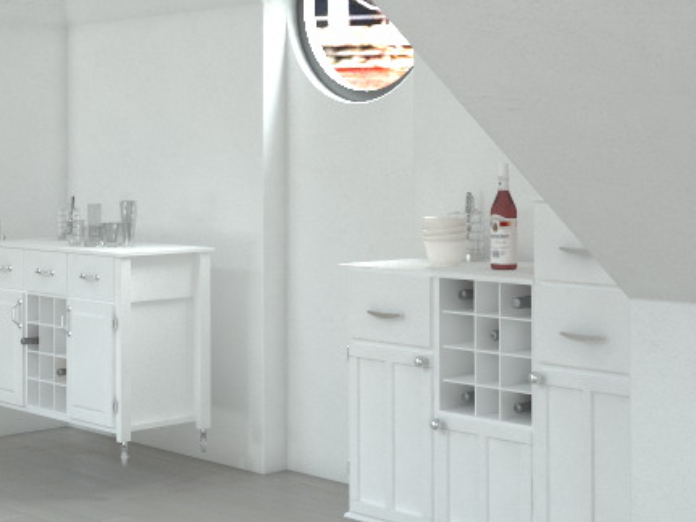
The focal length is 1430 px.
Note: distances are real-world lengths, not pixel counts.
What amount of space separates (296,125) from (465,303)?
1.52m

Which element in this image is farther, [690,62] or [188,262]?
[188,262]

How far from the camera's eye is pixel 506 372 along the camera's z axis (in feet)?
14.0

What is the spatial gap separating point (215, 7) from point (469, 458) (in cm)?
237

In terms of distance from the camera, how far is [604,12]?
105 inches

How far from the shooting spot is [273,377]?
579 cm

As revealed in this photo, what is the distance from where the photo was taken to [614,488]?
3.99 meters

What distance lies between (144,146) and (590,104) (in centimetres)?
356

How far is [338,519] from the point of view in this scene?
16.7 feet

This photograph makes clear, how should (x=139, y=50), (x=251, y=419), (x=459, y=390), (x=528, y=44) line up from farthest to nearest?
(x=139, y=50) > (x=251, y=419) > (x=459, y=390) > (x=528, y=44)

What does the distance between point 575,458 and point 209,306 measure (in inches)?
77.6

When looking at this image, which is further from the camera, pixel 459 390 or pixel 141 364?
pixel 141 364

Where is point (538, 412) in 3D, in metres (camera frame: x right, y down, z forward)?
(0.53, 0.42, 4.14)

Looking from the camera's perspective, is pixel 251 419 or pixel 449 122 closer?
pixel 449 122

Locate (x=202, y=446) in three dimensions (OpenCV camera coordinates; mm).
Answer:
(-564, 714, 5590)

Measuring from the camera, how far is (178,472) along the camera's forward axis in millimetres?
5783

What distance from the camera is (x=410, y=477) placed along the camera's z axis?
452cm

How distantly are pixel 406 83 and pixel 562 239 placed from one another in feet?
4.73

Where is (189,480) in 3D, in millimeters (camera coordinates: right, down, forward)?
(-619, 851, 5645)

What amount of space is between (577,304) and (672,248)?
0.71m

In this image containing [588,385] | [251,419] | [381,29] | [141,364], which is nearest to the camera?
[588,385]

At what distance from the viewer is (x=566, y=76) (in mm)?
2902

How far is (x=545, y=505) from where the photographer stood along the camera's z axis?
13.6ft
